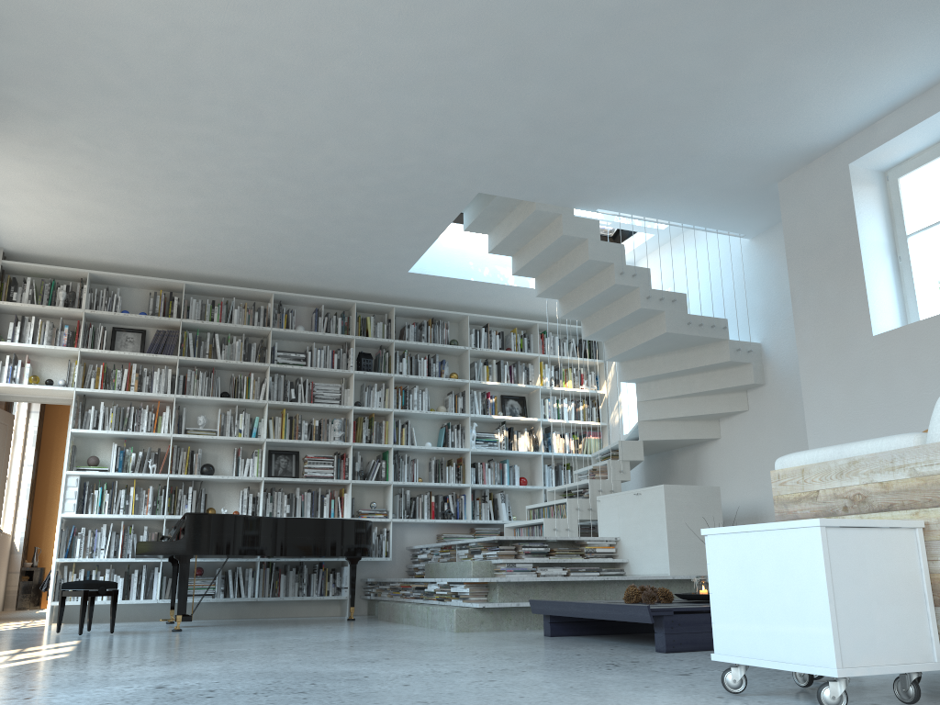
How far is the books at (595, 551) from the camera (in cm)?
667.8
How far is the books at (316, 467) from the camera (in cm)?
806.5
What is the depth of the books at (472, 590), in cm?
568.8
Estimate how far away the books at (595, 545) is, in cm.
668.7
